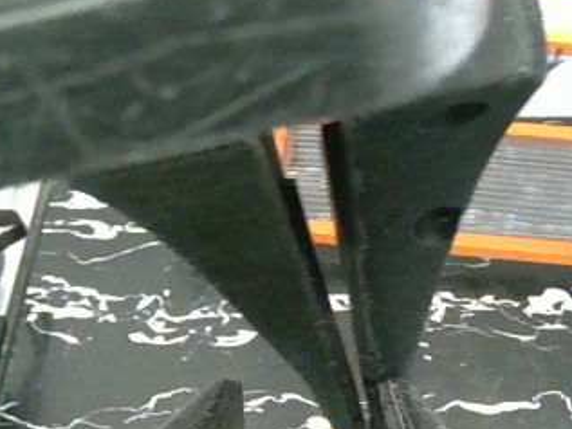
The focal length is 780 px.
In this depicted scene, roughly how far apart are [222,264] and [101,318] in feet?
1.357

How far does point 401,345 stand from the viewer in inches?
5.56

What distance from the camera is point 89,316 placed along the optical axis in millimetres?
511

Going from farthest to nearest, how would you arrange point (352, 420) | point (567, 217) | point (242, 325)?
point (567, 217) → point (242, 325) → point (352, 420)

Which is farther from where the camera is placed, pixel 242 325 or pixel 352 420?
pixel 242 325

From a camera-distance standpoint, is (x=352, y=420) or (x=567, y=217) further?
(x=567, y=217)

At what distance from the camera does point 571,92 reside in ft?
2.462

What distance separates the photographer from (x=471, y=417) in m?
0.445

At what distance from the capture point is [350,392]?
0.152m

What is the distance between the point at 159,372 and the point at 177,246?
0.379 metres

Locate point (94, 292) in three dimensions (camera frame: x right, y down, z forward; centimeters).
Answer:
(-12.7, 5.4, 53.1)

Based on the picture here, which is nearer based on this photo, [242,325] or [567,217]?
[242,325]

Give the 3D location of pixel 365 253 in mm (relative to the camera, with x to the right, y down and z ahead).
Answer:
(12, 6, 121)

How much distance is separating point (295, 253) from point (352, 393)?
0.048m

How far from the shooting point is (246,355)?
19.07 inches

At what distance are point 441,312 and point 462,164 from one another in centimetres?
42.7

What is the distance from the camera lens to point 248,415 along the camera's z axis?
445mm

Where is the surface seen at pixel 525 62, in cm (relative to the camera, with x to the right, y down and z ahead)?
(2.6, -1.6, 8.4)

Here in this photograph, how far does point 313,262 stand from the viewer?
0.129 metres

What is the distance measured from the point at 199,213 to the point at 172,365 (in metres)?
0.390

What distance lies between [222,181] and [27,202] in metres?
0.545

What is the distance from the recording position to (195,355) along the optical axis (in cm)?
48.4

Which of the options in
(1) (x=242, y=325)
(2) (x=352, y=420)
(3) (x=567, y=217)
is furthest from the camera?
(3) (x=567, y=217)
